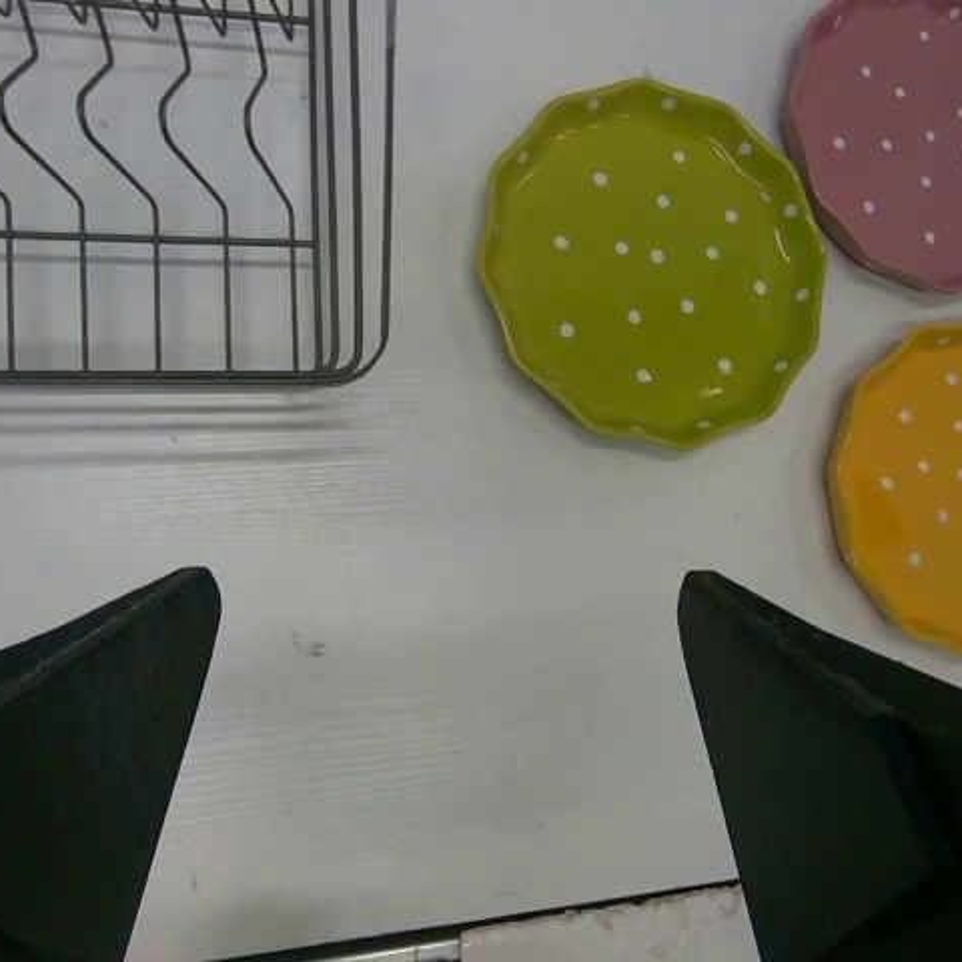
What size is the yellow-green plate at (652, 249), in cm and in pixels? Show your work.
Real size ~ 18.7 cm
Opposite edges: (587, 92), (720, 432)
Apparent size = sqrt((720 - 587)**2 + (432 - 92)**2) = 365 px
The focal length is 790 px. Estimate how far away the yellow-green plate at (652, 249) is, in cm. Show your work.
Depth = focal length * real size / apparent size = 790 * 18.7 / 365 = 40.5 cm
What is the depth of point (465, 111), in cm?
40.3
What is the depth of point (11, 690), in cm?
8.6
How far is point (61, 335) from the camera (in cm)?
35.2
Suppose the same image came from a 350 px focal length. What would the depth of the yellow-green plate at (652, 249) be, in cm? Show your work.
Depth = focal length * real size / apparent size = 350 * 18.7 / 365 = 17.9 cm
